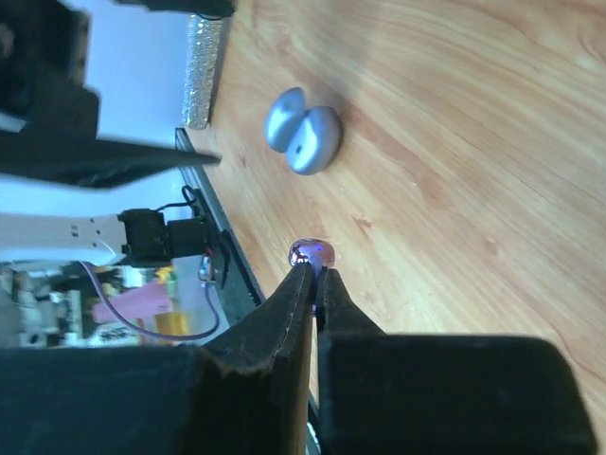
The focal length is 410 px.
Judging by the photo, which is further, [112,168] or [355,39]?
[355,39]

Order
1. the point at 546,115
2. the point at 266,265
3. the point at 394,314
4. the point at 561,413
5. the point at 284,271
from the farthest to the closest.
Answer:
the point at 266,265 → the point at 284,271 → the point at 394,314 → the point at 546,115 → the point at 561,413

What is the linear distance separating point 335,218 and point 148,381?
11.77 inches

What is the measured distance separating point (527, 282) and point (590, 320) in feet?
0.098

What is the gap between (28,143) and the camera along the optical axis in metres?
0.186

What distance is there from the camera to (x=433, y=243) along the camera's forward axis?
0.758 feet

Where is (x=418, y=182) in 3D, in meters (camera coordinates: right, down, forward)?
(0.069, -0.027, 0.237)

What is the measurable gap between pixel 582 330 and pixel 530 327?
0.024m

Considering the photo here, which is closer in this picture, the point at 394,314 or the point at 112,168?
the point at 112,168

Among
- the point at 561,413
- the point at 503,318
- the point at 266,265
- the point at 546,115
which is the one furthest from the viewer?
the point at 266,265

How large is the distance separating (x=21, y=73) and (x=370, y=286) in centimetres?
23.8

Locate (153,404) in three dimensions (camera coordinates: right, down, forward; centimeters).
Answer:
(-1.1, 1.3, 3.2)

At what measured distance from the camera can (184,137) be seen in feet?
2.835

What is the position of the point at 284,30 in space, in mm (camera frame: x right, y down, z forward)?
(-16, -182, 377)

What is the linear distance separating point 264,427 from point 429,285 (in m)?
0.197

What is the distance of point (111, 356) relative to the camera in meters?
0.035

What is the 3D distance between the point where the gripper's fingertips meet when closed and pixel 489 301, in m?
0.104

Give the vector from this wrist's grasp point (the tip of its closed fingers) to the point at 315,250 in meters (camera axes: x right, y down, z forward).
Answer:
(0.000, -0.009, 0.000)

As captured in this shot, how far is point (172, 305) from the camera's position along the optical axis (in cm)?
114.9

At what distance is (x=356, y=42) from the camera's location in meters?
0.277

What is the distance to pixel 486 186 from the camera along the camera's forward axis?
0.634ft

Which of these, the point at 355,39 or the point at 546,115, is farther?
the point at 355,39

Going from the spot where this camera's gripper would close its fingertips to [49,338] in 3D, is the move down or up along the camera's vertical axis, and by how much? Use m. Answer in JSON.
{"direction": "down", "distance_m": 0.242}

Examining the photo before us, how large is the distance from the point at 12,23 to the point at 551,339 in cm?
28.7

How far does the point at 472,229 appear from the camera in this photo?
0.204m

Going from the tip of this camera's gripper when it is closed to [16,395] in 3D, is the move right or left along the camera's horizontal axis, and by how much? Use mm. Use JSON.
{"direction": "left", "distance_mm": 28}

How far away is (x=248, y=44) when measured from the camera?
1.519 ft
